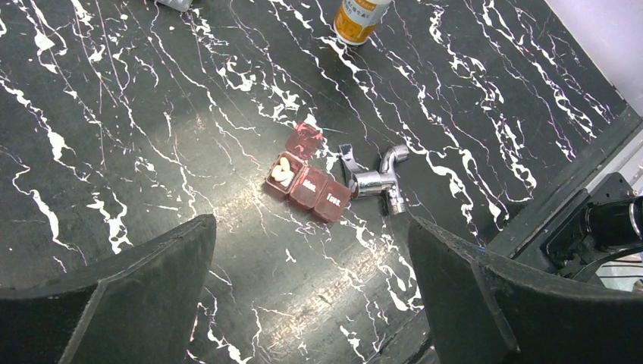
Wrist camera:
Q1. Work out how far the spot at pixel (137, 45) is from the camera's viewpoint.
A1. The camera is 34.7 cm from the spot at pixel (137, 45).

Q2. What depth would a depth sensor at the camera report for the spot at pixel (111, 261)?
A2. It's roughly 9.3 cm from the lens.

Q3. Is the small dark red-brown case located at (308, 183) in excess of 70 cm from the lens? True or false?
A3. False.

